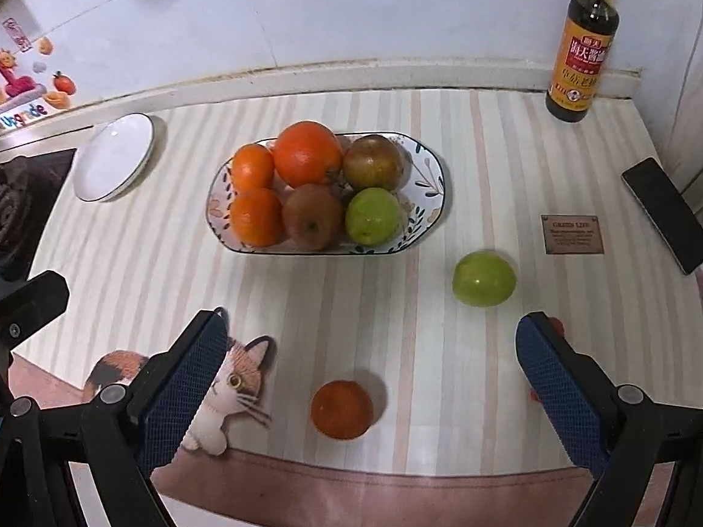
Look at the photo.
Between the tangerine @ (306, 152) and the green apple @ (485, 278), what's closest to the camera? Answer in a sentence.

It's the green apple.

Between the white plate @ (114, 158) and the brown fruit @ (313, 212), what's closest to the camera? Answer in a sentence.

It's the brown fruit.

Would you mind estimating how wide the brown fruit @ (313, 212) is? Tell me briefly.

Just about 5.8 cm.

